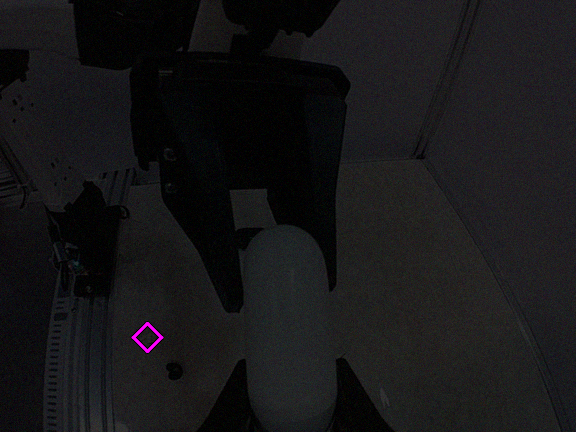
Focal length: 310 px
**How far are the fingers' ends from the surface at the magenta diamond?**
398 mm.

